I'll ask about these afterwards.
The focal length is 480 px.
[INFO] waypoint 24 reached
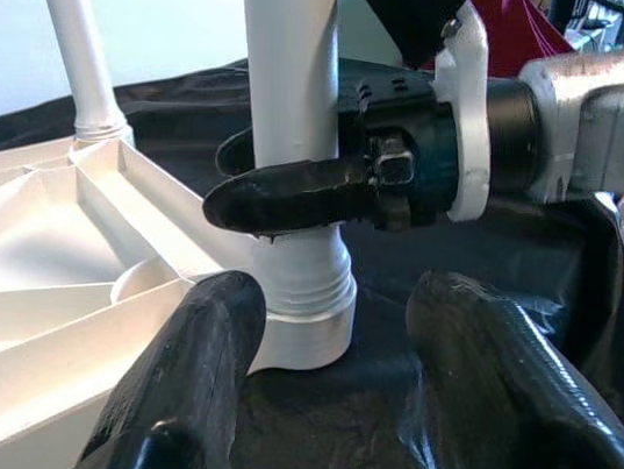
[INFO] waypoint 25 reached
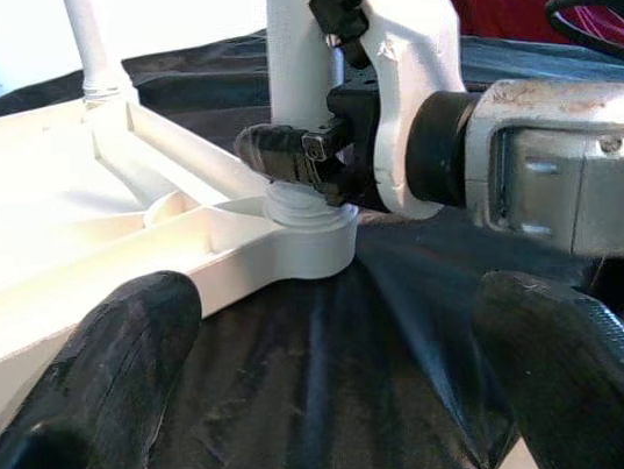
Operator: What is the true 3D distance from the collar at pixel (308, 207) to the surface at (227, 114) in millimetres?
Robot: 264
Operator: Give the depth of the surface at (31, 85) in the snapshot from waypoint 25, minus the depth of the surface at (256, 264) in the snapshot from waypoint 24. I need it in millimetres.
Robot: 328
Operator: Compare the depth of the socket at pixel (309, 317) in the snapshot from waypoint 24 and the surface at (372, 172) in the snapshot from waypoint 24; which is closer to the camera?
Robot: surface at (372, 172) in the snapshot from waypoint 24
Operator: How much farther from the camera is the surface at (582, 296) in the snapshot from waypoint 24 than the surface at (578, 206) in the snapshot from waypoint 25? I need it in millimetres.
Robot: 109
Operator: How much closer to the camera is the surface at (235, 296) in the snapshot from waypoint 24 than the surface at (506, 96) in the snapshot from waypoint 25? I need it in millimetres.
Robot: 81
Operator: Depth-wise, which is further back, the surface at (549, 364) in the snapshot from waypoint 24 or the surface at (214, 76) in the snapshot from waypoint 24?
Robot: surface at (214, 76) in the snapshot from waypoint 24
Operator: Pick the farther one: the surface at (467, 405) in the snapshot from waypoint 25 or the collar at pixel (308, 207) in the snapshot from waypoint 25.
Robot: collar at pixel (308, 207) in the snapshot from waypoint 25
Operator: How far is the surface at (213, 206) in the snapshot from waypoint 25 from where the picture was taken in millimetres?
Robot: 249
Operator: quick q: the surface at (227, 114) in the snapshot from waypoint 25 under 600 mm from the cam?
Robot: Yes
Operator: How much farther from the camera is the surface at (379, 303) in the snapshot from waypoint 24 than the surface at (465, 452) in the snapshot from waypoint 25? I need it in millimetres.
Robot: 79
